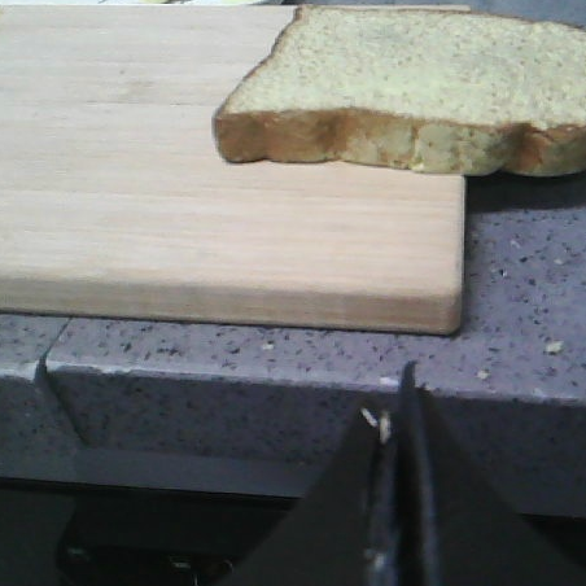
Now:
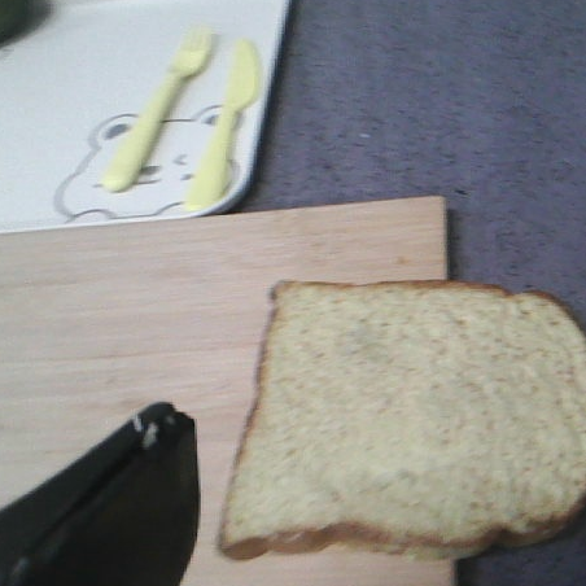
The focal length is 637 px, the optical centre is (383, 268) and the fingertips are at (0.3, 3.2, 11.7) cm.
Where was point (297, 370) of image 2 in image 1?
[316, 44]
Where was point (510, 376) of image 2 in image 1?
[535, 57]
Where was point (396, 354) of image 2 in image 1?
[418, 40]
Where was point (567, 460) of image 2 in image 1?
out of view
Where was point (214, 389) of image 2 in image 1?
[224, 81]
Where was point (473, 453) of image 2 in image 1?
[494, 86]
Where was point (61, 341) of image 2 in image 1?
[78, 52]
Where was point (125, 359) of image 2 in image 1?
[139, 63]
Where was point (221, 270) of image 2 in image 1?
[247, 29]
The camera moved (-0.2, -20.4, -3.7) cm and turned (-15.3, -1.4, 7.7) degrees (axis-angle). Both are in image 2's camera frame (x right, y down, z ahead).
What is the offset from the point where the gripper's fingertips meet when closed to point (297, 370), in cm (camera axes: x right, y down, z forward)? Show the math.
Same point in image 1: (316, 44)
Lens distortion: small
With the camera's turn undone = (316, 44) rotated by (15.3, 1.4, -7.7) degrees = (277, -159)
Disparity in y = -159 - 370 = -529 px
Pixels from centre = -159 - 268 = -427 px
Depth = (focal length * move down - pixels from centre * move ahead) / disparity = (637 * (-20.4) - (-427) * (-3.7)) / (-529) = (-12994.8 - 1579.9) / (-529) = -14574.7 / (-529) = 27.6 cm
Right of the camera = (x - centre x) * depth / focal length = (297 - 383) * 27.6 / 637 = -3.7 cm
Down from the camera = (y - centre y) * depth / focal length = (370 - 268) * 27.6 / 637 = 4.4 cm
Offset = (right, down, depth) - fingertips = (-3.7, 4.4, 27.6) - (0.3, 3.2, 11.7) = (-4.0, 1.2, 15.9) cm
If I closed now, would that point be between the fingertips? no
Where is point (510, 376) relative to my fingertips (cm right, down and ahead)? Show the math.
Same point in image 1: (535, 57)
Lens distortion: small
With the camera's turn undone = (535, 57) rotated by (15.3, 1.4, -7.7) degrees = (528, -181)
Disparity in y = -181 - 376 = -557 px
Pixels from centre = -181 - 268 = -449 px
Depth = (focal length * move down - pixels from centre * move ahead) / disparity = (637 * (-20.4) - (-449) * (-3.7)) / (-557) = (-12994.8 - 1661.3) / (-557) = -14656.1 / (-557) = 26.3 cm
Right of the camera = (x - centre x) * depth / focal length = (510 - 383) * 26.3 / 637 = 5.2 cm
Down from the camera = (y - centre y) * depth / focal length = (376 - 268) * 26.3 / 637 = 4.5 cm
Offset = (right, down, depth) - fingertips = (5.2, 4.5, 26.3) - (0.3, 3.2, 11.7) = (4.9, 1.3, 14.6) cm
If I closed now, would that point be between the fingertips? no
